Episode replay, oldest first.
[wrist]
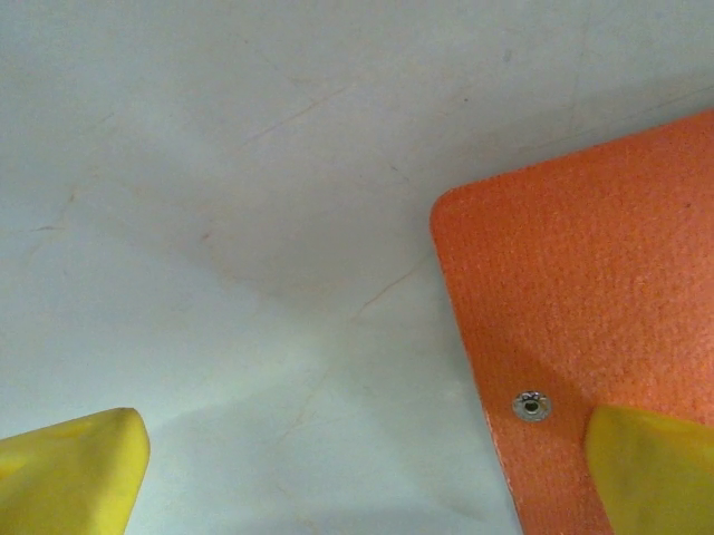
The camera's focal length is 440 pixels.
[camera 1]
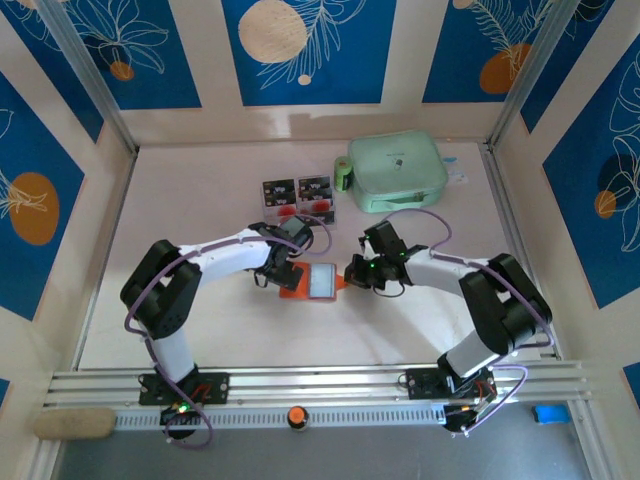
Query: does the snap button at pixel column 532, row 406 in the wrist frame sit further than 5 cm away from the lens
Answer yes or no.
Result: yes
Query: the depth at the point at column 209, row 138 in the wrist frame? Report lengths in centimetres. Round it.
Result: 11 cm
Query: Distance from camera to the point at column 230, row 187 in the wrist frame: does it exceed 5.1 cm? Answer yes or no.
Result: yes
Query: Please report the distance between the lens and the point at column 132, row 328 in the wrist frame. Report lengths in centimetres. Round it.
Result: 13 cm
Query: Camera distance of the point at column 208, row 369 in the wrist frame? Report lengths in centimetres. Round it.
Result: 13 cm
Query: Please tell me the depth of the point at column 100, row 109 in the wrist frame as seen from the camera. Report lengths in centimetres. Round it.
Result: 11 cm
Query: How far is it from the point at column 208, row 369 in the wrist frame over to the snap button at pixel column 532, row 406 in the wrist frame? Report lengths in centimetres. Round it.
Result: 9 cm
